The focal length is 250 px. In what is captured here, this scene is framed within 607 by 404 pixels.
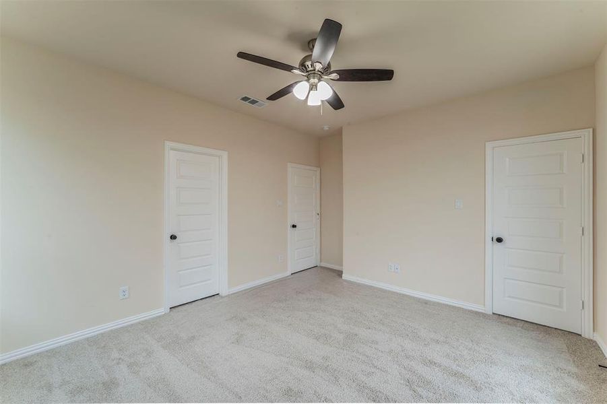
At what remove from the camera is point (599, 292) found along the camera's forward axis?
92.2 inches

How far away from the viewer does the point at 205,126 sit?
3.42 metres

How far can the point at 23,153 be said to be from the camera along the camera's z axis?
219cm

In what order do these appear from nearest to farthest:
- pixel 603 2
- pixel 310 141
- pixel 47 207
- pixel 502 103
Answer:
pixel 603 2
pixel 47 207
pixel 502 103
pixel 310 141

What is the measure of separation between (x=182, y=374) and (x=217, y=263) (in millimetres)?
1725

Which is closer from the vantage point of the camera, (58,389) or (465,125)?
(58,389)

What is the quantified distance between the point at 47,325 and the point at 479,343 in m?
3.97

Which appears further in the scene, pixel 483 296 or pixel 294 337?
pixel 483 296

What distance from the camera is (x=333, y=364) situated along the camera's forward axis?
2.08 metres

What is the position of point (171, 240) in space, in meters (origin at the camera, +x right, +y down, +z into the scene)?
(-1.62, 0.47, 3.12)

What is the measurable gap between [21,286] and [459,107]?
4913mm

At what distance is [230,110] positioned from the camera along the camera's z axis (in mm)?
3684

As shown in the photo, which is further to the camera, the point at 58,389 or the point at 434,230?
the point at 434,230

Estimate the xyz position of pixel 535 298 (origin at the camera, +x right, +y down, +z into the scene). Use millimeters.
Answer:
(2514, 1046, 2748)

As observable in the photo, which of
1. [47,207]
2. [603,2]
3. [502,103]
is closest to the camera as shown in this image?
[603,2]

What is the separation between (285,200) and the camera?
14.9 feet

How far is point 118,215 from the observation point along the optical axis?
2.69 meters

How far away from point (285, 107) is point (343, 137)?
127 centimetres

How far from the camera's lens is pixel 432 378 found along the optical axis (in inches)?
75.9

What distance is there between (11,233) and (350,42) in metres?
3.26

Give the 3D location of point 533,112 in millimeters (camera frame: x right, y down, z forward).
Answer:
(2503, -977, 2760)

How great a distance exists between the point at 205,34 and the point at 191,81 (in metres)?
0.90

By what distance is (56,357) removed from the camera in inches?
85.7
